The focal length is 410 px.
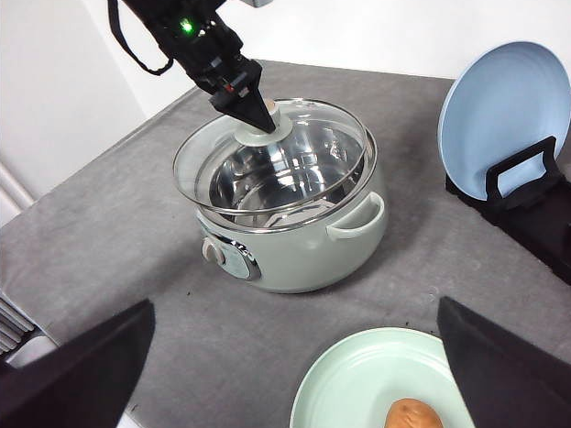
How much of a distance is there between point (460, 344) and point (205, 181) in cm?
46.5

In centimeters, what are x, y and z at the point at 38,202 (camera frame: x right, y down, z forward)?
(-50.0, -2.4, 85.7)

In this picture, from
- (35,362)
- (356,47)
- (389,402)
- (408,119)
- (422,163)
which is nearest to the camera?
(35,362)

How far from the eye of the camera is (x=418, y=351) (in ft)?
1.431

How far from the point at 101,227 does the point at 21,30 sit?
2.863 feet

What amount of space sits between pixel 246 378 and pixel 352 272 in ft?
0.607

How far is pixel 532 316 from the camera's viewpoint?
44.4cm

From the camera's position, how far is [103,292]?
632mm

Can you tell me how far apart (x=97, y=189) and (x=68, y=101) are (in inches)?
29.78

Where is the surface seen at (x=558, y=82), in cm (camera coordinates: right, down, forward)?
(34.8, -16.8, 52.1)

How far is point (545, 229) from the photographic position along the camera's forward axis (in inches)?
19.82

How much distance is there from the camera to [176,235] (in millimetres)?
680

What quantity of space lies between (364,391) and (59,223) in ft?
2.093

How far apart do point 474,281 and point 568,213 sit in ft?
0.510

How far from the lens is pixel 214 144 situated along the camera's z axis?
1.855 feet

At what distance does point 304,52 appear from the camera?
1000 mm

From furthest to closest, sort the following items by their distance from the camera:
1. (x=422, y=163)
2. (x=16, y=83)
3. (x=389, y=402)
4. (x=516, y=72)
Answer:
(x=16, y=83) > (x=422, y=163) > (x=516, y=72) > (x=389, y=402)

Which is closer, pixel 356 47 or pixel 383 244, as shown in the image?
pixel 383 244

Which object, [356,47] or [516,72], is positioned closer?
[516,72]

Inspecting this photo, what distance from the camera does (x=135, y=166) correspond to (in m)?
0.865

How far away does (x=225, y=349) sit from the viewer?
1.671 ft

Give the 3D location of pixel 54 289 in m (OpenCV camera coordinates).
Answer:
(-0.361, 0.118, 0.663)

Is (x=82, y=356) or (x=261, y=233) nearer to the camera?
(x=82, y=356)
